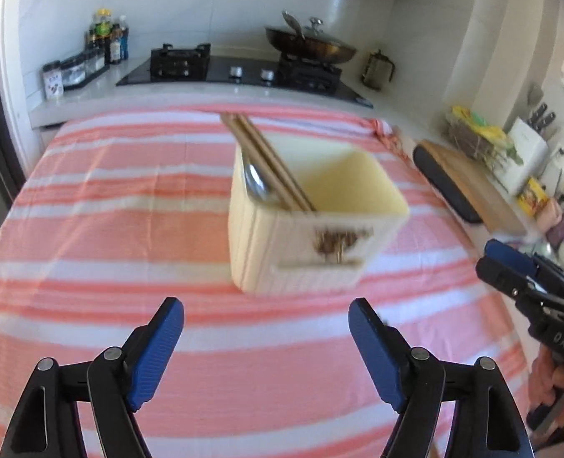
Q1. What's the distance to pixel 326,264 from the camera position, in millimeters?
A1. 243 mm

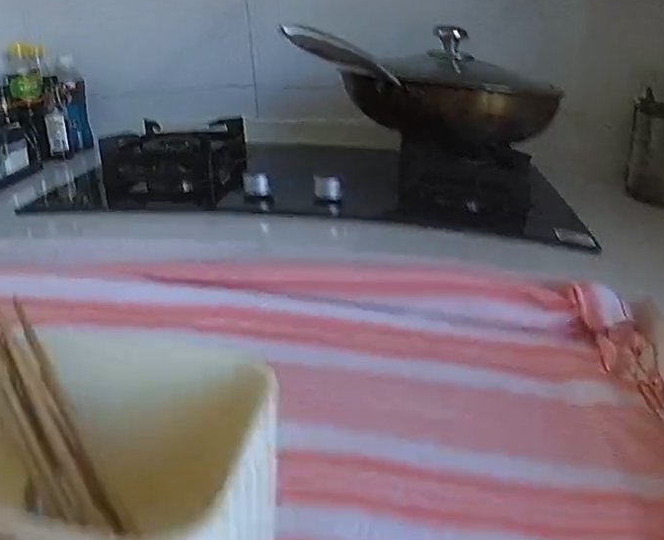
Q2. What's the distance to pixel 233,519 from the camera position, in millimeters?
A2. 203 mm

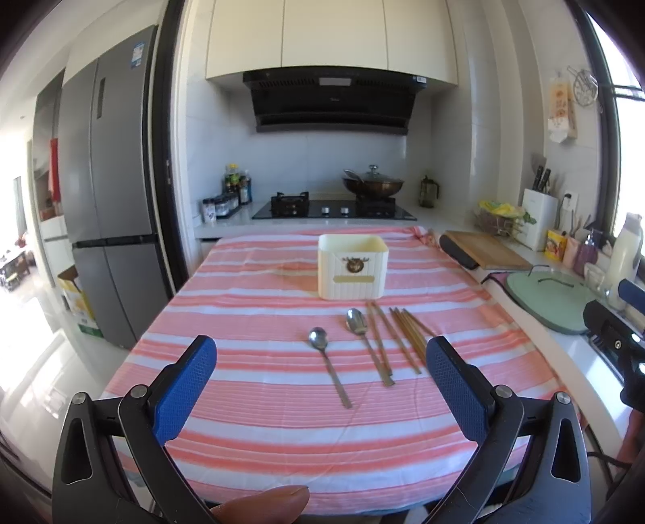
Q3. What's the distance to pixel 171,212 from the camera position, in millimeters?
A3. 865 mm

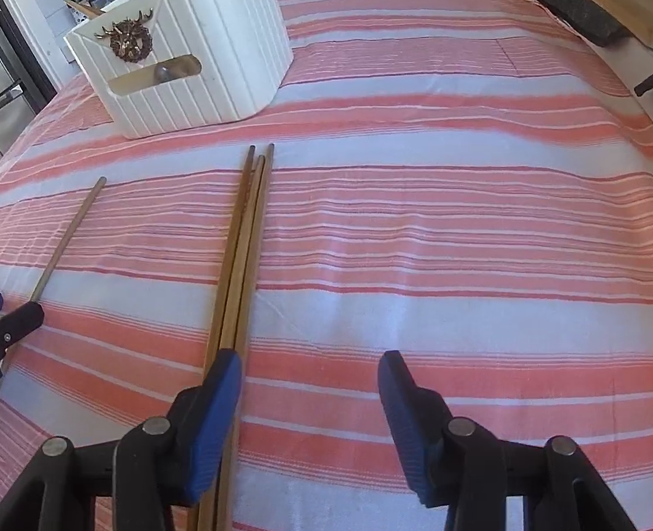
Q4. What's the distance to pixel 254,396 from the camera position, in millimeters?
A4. 139 mm

